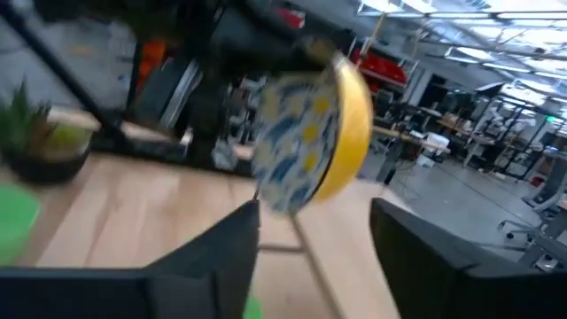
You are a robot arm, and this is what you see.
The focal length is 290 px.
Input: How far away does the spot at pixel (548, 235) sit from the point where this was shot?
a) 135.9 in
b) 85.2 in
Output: b)
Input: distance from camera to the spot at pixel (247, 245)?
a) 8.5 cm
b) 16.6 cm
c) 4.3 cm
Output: a)
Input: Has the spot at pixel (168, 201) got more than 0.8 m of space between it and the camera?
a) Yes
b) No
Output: b)
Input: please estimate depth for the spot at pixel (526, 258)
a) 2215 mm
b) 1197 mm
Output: a)
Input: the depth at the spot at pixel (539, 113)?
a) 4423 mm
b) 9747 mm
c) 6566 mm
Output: a)
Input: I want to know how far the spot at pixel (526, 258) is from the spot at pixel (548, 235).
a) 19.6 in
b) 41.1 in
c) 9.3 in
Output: c)
